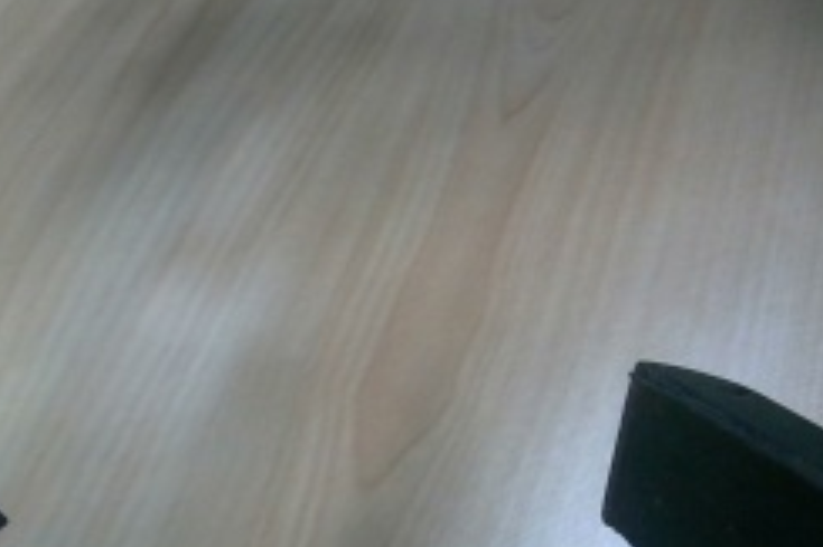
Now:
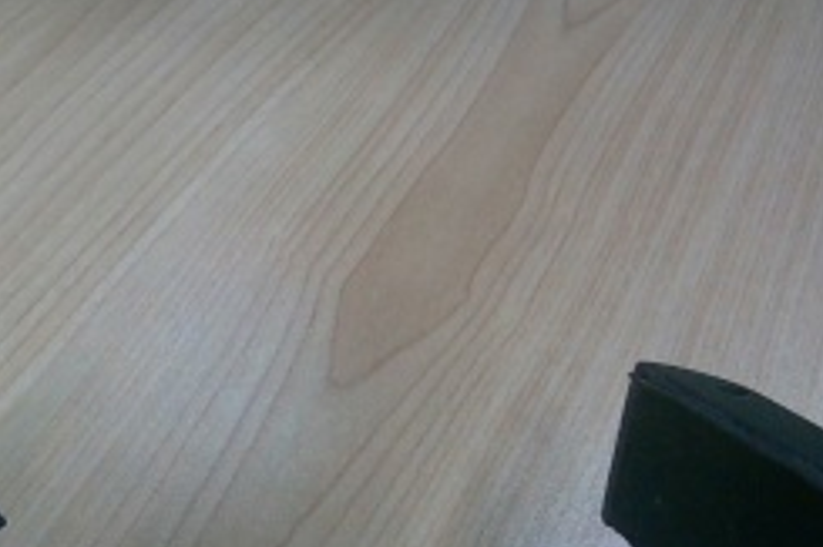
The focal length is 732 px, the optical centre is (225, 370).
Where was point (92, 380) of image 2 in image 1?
[178, 504]
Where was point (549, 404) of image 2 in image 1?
[524, 480]
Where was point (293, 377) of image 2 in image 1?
[332, 482]
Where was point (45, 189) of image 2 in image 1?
[98, 331]
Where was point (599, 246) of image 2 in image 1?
[550, 336]
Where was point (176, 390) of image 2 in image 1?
[245, 505]
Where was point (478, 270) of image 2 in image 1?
[459, 369]
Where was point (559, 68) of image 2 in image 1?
[503, 162]
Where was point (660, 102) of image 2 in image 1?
[587, 189]
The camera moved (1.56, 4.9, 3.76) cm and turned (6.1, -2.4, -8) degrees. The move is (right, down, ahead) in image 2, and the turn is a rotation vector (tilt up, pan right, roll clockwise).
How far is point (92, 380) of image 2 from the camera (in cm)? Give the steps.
Match in image 1: (178, 504)
Lens distortion: small
Corrected for the turn = (178, 504) rotated by (-6.1, 2.4, 8) degrees = (184, 580)
Disparity in y = 580 - 380 = 200 px
Pixels from centre = 580 - 370 = 210 px
Depth = (focal length * move down - pixels from centre * move ahead) / disparity = (732 * 4.9 - 210 * 3.76) / 200 = (3586.8 - 789.6) / 200 = 2797.2 / 200 = 14.0 cm
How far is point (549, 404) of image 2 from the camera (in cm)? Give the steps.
Match in image 1: (524, 480)
Lens distortion: small
Corrected for the turn = (524, 480) rotated by (-6.1, 2.4, 8) degrees = (544, 609)
Disparity in y = 609 - 404 = 205 px
Pixels from centre = 609 - 370 = 239 px
Depth = (focal length * move down - pixels from centre * move ahead) / disparity = (732 * 4.9 - 239 * 3.76) / 205 = (3586.8 - 898.64) / 205 = 2688.16 / 205 = 13.1 cm
